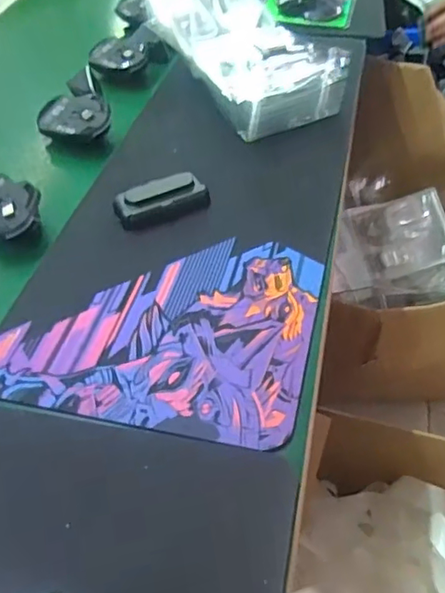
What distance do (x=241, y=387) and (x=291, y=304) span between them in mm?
109

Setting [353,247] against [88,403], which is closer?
[88,403]

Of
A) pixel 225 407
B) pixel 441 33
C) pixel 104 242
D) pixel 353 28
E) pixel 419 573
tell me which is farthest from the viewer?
pixel 441 33

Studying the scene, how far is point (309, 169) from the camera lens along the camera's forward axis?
71.2 cm

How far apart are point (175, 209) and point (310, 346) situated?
23.9 centimetres

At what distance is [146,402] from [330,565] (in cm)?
48.2

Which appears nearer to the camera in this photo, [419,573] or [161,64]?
[419,573]

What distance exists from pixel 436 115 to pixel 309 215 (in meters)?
0.61

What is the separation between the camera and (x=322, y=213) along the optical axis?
0.64m

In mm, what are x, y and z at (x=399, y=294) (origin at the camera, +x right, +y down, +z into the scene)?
(327, -4, 1010)

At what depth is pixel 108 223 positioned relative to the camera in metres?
0.63

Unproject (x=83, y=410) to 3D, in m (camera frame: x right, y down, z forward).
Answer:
(-0.119, 0.099, 0.484)

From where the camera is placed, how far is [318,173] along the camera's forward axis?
2.306 feet

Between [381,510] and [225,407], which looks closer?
[225,407]

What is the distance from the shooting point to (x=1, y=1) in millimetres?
1140

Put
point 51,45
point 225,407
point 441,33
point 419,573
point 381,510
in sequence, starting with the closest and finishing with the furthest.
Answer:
point 225,407
point 419,573
point 381,510
point 441,33
point 51,45

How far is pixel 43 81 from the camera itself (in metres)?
1.32

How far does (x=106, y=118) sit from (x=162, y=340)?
365 millimetres

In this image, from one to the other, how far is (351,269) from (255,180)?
393mm

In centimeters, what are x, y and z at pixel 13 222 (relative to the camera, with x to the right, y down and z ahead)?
(-22.1, -7.8, 61.0)

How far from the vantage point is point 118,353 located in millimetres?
525

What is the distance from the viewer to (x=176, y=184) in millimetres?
657

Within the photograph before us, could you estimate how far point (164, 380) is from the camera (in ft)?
1.65
